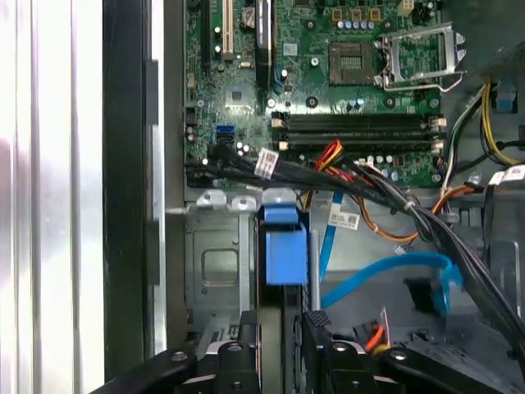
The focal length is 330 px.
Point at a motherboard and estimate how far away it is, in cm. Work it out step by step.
Pixel: (283, 73)
Edge pixels: (186, 91), (440, 93)
Apparent size = √((440 − 186)² + (93 − 91)²) = 254 px
True size ≈ 24.3 cm
Depth = focal length × true size / apparent size = 330 × 24.3 / 254 = 31.6 cm
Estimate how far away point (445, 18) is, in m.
0.313
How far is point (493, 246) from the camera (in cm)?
24.3
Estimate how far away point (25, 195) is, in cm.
32.1
